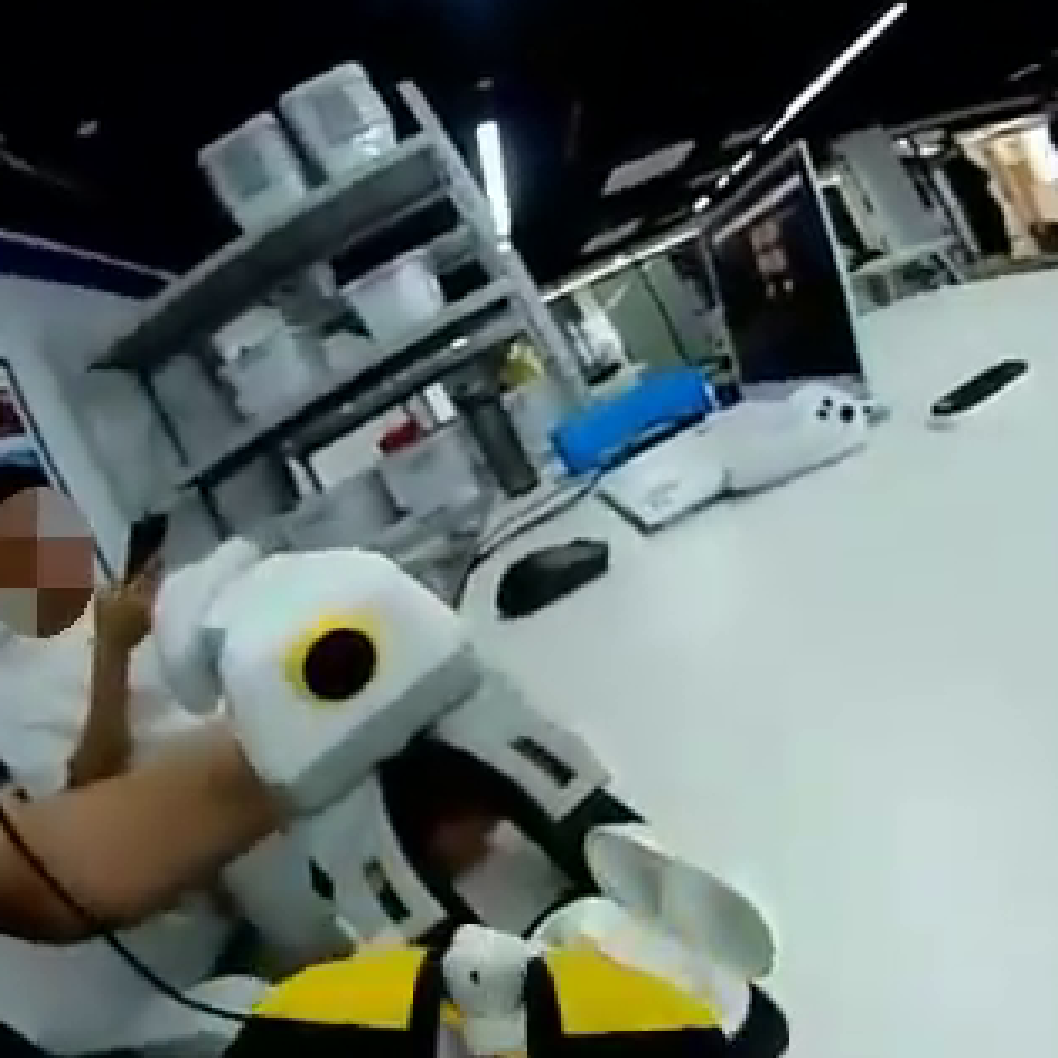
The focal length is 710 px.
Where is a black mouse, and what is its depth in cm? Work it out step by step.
Location: (549, 576)
Edges: (494, 604), (606, 543)
Apparent size = sqrt((606 - 494)^2 + (604 - 543)^2) = 128 px
True size: about 10.2 cm
Depth = focal length * true size / apparent size = 710 * 10.2 / 128 = 56.6 cm
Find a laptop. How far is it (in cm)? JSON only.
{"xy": [764, 273], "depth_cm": 66.4}
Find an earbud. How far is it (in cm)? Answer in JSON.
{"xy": [481, 979], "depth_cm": 11.2}
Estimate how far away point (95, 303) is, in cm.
230.6
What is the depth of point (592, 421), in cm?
110.3
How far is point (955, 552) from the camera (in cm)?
29.1
